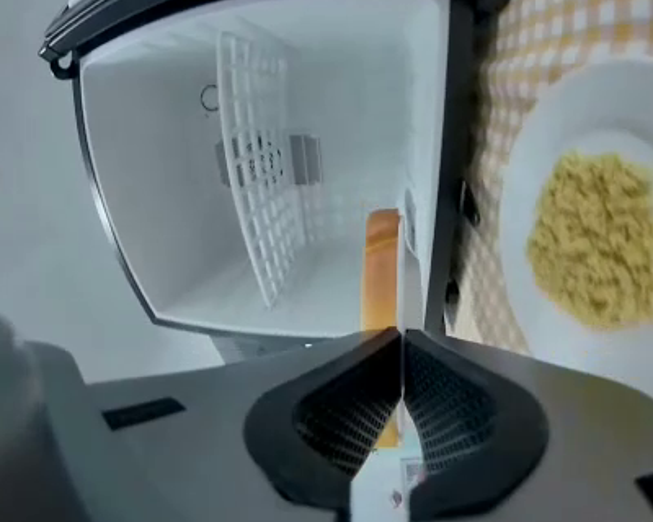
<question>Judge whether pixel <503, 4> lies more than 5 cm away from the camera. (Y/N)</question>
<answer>Y</answer>
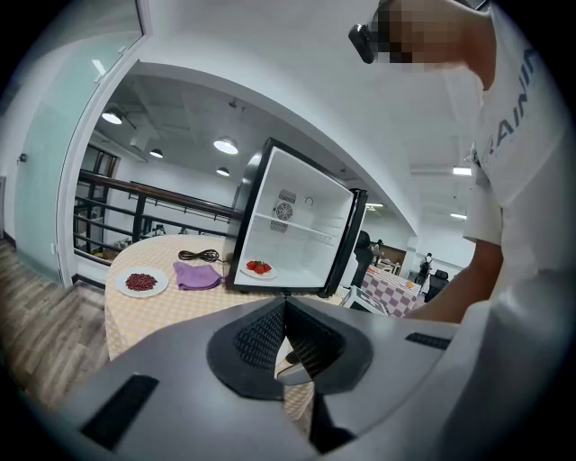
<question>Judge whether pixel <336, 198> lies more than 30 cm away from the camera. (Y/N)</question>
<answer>Y</answer>
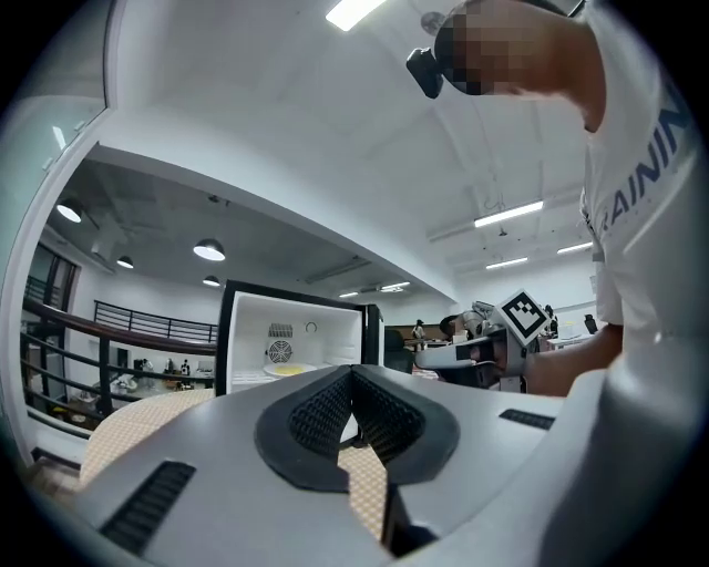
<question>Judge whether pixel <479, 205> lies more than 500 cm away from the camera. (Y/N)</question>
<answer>N</answer>
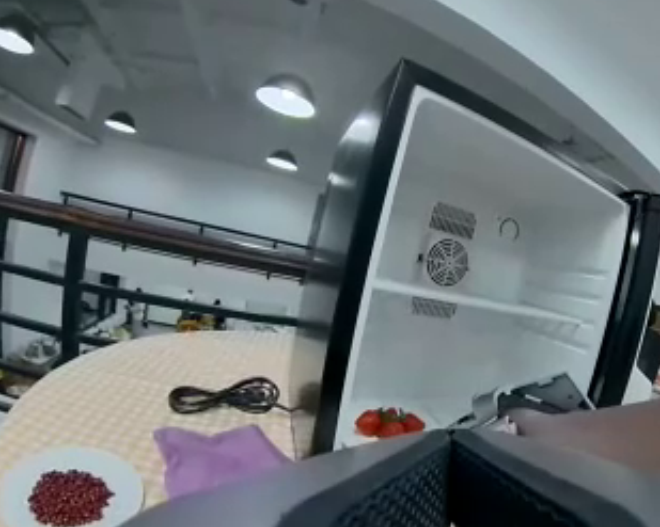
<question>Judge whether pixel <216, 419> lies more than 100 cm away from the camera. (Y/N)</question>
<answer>N</answer>
